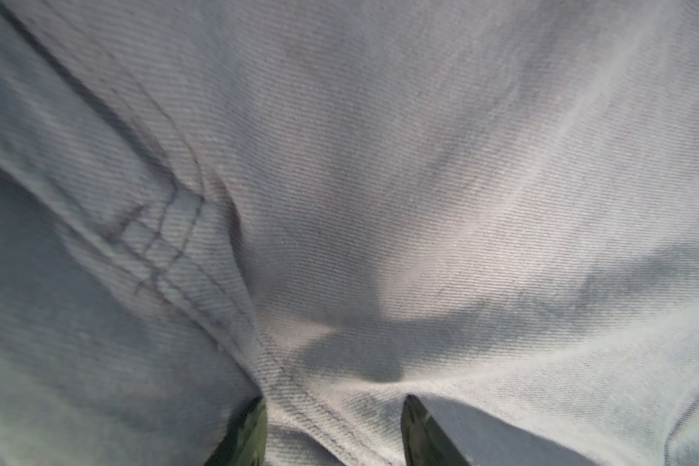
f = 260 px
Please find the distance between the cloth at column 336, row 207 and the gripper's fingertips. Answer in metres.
About 0.066 metres.
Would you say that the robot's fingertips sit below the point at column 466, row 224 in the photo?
Yes.
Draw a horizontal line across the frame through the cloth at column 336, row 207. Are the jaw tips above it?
No.
